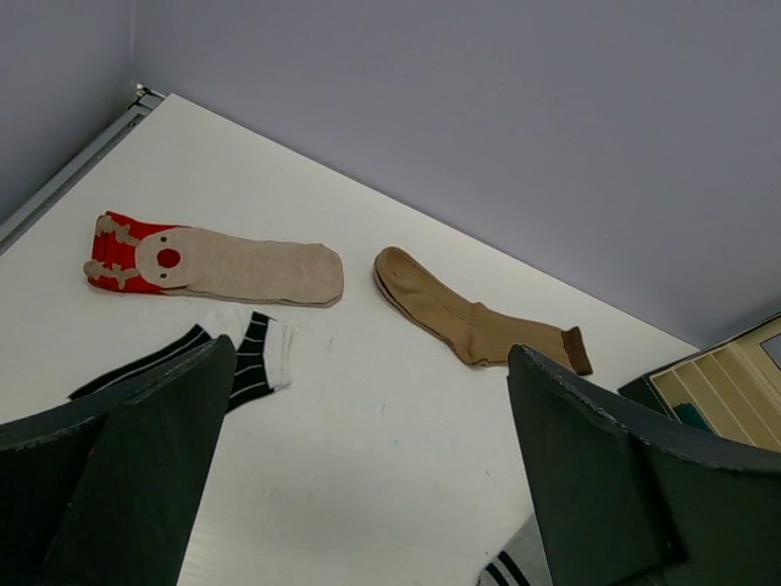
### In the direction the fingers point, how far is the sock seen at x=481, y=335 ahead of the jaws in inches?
roughly 10.0 inches

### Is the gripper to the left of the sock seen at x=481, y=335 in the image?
yes

